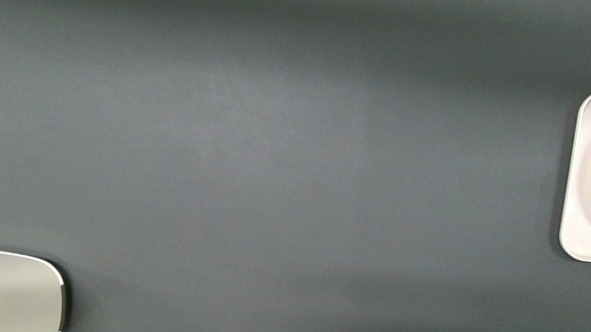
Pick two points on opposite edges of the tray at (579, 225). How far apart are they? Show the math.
Physical size: about 20.4 cm
Edge pixels: (582, 102), (582, 261)
Apparent size = 261 - 102 = 159 px
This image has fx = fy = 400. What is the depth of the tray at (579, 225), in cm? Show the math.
Distance from the camera = focal length * physical size / apparent size = 400 * 20.4 / 159 = 51.3 cm
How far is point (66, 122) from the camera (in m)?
0.552
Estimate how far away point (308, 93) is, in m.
0.521
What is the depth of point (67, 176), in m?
0.560
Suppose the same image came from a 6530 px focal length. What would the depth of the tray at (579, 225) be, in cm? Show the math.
Distance from the camera = focal length * physical size / apparent size = 6530 * 20.4 / 159 = 837.8 cm
